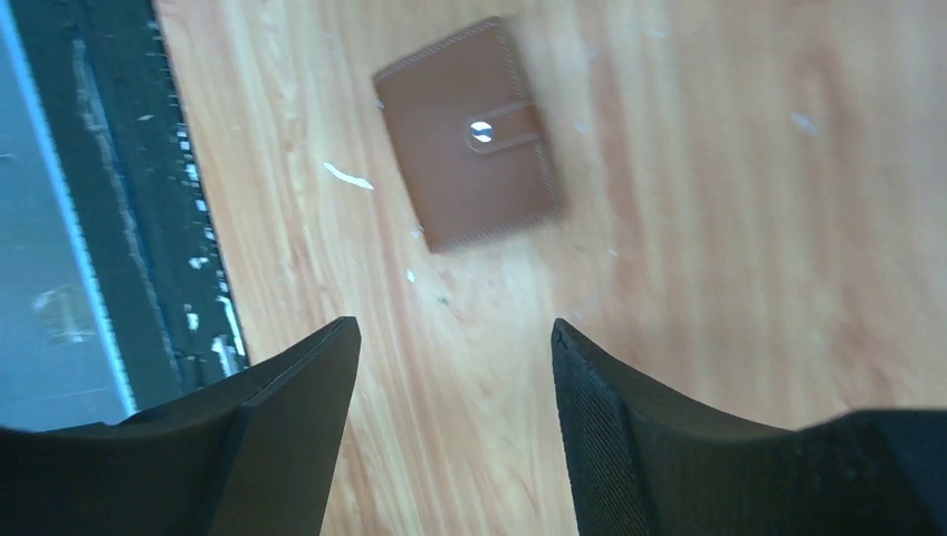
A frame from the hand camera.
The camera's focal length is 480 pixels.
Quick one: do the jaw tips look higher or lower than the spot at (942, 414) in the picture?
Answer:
In the picture, the jaw tips appear higher than the spot at (942, 414).
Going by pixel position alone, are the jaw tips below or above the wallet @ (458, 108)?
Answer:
The jaw tips appear below the wallet @ (458, 108) in the picture.
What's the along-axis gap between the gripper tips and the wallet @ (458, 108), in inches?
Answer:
That'd be 5.5 in.
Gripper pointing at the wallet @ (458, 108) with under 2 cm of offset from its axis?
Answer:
Yep
